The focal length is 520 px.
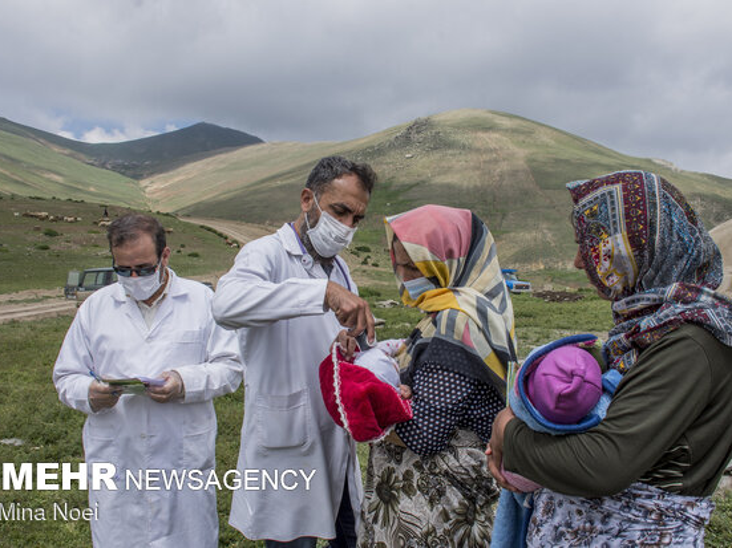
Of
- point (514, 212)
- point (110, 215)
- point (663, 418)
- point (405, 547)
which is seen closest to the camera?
point (663, 418)

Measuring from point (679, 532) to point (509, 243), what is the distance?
183 ft

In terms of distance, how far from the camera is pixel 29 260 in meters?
29.3

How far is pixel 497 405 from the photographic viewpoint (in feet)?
7.00

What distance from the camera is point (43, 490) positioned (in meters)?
5.49

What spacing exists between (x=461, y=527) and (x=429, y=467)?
27 cm

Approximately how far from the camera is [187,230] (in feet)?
147

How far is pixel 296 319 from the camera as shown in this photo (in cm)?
265

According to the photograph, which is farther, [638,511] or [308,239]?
[308,239]

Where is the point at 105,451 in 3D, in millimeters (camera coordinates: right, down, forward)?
(-1461, 1000, 2961)

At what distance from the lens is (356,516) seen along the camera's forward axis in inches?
113

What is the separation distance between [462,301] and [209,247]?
38.5m

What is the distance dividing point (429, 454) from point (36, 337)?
46.6 ft

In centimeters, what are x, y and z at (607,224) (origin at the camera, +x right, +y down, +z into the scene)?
(81, -17, 172)

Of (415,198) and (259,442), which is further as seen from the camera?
(415,198)

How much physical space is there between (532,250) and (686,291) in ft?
171

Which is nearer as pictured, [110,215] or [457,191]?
[110,215]

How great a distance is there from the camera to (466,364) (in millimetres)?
2027

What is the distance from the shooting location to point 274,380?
2.59 meters

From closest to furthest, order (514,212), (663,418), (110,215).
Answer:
(663,418) → (110,215) → (514,212)

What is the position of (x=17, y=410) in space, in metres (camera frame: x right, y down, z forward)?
(-5.01, 1.97, 7.63)

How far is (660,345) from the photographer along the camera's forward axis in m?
1.46

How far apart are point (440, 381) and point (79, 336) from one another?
7.40 ft
